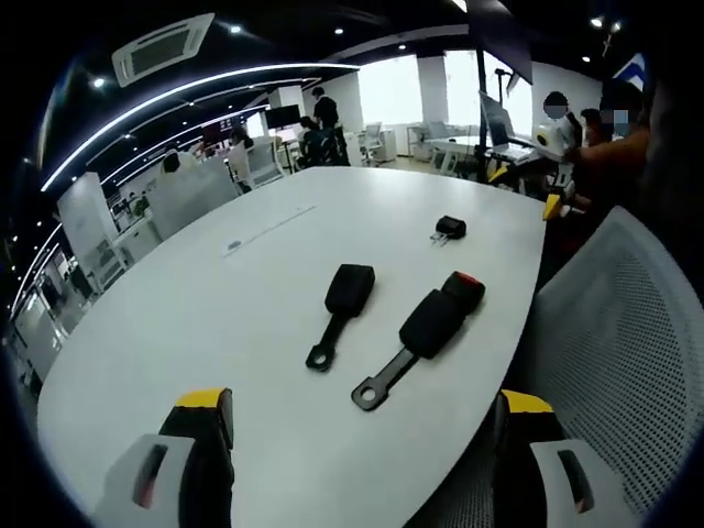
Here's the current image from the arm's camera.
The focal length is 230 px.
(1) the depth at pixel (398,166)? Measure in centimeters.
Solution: 366.9 cm
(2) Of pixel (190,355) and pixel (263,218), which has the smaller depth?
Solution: pixel (190,355)
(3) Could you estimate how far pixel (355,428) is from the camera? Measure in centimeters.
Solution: 18.7 cm
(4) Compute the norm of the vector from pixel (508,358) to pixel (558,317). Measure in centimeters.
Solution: 8.4 cm
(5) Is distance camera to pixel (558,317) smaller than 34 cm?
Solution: yes
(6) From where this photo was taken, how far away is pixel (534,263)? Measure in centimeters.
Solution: 32.9 cm
